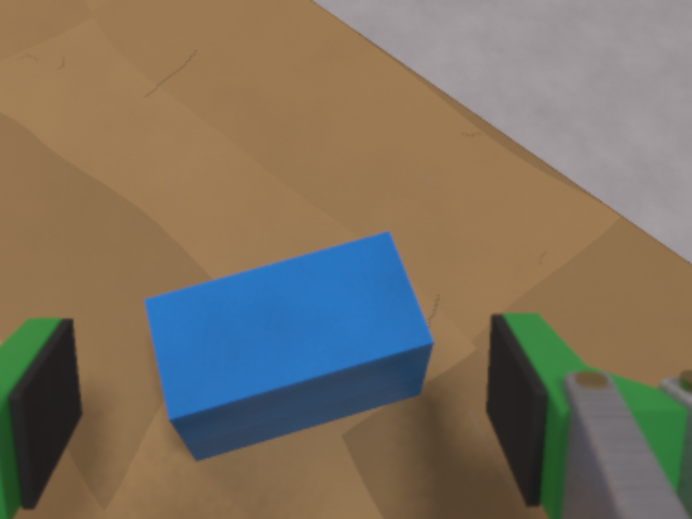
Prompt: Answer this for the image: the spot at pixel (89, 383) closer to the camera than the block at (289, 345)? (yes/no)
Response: No.

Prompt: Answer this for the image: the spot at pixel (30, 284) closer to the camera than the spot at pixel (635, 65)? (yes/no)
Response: Yes.

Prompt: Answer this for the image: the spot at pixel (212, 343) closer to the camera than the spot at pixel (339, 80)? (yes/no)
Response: Yes.

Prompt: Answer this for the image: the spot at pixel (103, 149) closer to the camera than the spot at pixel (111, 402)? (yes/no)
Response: No.

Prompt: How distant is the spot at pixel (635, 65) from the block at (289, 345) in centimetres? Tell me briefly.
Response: The distance separating the block at (289, 345) and the spot at pixel (635, 65) is roughly 100.2 centimetres.

